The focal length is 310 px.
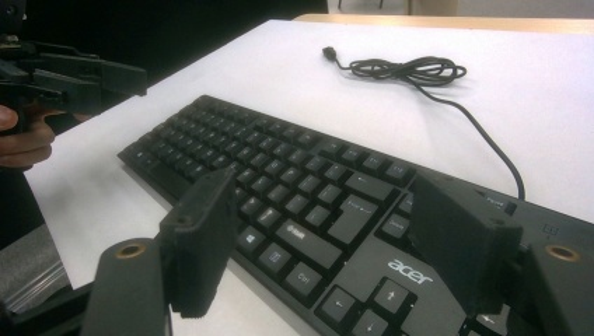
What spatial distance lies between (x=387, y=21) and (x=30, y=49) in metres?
0.478

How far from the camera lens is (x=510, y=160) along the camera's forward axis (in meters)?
0.221

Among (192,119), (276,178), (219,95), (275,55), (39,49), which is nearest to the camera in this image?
(276,178)

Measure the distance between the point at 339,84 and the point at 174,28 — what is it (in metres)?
0.366

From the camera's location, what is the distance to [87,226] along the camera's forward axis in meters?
0.281

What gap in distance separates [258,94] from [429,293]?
0.313 m

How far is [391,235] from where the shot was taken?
17.6cm

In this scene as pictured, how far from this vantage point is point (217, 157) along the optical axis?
278 millimetres

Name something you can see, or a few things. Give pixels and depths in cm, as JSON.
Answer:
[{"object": "plug", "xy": [327, 53], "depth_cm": 42.2}]

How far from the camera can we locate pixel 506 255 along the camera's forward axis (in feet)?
0.220

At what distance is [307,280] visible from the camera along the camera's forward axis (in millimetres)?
170

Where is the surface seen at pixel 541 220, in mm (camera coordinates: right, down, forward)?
(130, 28, 161)

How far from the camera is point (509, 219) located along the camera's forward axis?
6.8cm

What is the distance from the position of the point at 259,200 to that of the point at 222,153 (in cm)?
8.5

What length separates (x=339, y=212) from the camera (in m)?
0.199

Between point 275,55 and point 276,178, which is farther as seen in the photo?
point 275,55

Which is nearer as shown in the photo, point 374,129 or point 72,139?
point 374,129

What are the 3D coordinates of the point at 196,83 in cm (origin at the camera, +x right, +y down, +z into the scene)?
(-15.5, -13.2, 47.3)
